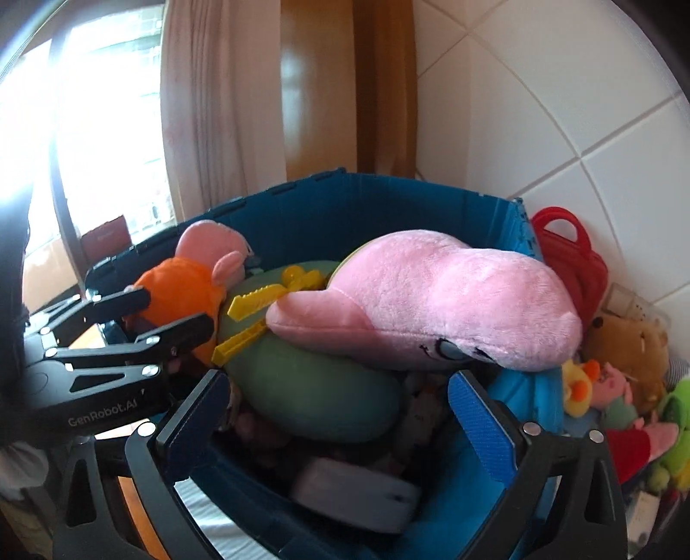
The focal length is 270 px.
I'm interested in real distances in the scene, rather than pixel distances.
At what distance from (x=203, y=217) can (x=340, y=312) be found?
10.27 inches

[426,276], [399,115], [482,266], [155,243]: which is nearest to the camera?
[482,266]

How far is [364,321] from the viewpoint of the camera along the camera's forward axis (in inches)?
6.74

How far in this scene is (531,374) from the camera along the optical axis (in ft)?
0.333

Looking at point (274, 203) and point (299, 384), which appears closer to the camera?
point (299, 384)

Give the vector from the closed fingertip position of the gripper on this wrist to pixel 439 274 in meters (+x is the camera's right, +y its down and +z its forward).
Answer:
(0.053, -0.048, 0.008)

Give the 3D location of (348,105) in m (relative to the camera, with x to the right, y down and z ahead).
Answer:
(0.022, -0.479, 0.550)

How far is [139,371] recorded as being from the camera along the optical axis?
0.079 m

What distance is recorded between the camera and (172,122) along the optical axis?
80.5cm

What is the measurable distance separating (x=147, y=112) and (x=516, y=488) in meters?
1.677

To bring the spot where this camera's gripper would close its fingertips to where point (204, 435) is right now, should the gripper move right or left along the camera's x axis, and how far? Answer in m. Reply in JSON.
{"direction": "left", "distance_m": 0.050}

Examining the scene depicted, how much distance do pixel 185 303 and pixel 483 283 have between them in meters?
0.225

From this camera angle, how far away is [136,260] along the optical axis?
245mm

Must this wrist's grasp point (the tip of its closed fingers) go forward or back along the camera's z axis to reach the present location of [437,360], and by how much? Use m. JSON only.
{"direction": "forward", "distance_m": 0.028}

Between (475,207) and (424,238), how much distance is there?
38.4cm

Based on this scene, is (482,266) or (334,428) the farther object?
(334,428)

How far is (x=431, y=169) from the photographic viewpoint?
644 mm

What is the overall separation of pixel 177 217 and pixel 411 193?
1098mm

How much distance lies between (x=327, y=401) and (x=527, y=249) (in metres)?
0.235

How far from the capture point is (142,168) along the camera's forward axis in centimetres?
102.8

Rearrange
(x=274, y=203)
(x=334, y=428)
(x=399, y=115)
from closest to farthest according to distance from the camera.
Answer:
(x=334, y=428) → (x=274, y=203) → (x=399, y=115)

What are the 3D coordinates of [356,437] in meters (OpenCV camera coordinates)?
(0.015, 0.127, 0.212)

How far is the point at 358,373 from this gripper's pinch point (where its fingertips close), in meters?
0.099

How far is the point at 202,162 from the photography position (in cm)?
100.1

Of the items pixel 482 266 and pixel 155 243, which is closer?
pixel 482 266

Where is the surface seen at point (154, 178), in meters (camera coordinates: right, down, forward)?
(-1.034, -0.653, 1.117)

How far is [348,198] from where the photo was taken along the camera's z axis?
59.2cm
